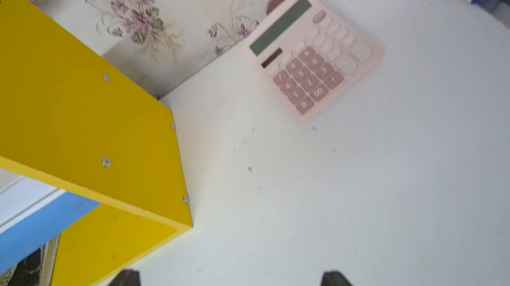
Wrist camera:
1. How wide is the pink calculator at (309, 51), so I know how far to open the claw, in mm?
About 119 mm.
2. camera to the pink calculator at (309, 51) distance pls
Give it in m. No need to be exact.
About 0.37 m.
